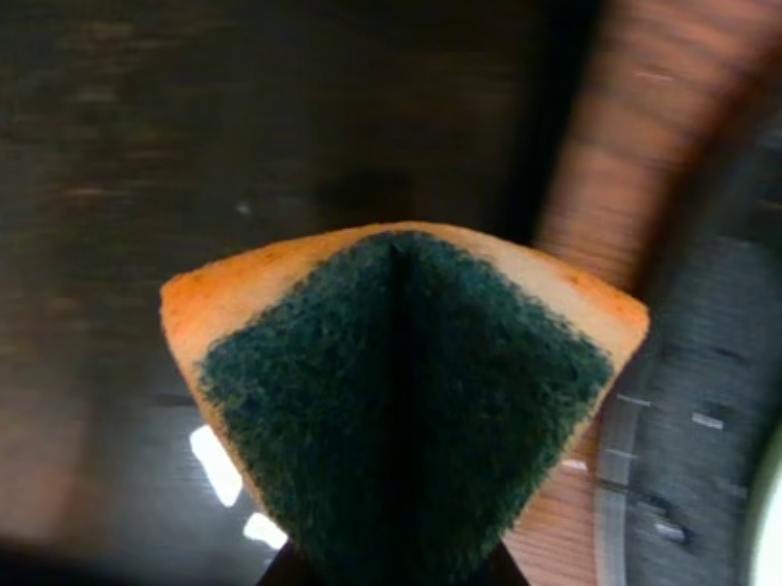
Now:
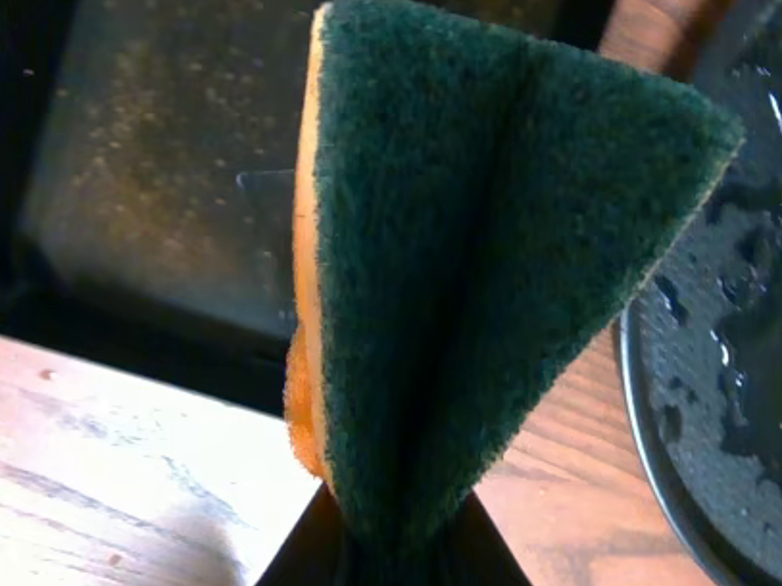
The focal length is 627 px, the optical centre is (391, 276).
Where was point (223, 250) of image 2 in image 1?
[102, 498]
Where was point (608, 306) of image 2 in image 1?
on the gripper
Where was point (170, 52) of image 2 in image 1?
[14, 268]
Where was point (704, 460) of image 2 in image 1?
out of view
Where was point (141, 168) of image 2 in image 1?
out of view
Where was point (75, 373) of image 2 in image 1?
out of view
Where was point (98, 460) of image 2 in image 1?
out of view
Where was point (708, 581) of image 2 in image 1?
out of view
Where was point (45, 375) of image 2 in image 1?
out of view
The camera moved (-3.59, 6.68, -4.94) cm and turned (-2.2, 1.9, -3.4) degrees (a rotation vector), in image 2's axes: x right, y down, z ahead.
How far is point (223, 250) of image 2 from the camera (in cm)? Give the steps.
In image 1: (102, 498)
Lens distortion: small
Corrected for the turn = (102, 498) rotated by (2.2, -1.9, 3.4) degrees = (68, 457)
Disparity in y = 457 - 250 = 207 px
Pixels from centre = 457 - 276 = 181 px
Depth = (focal length * move down - pixels from centre * move ahead) / disparity = (627 * 6.68 - 181 * (-4.94)) / 207 = (4188.36 - (-894.14)) / 207 = 5082.5 / 207 = 24.6 cm
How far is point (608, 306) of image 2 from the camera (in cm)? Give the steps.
In image 1: it moves with the camera, so can't triangulate
Depth ~ 7.5 cm
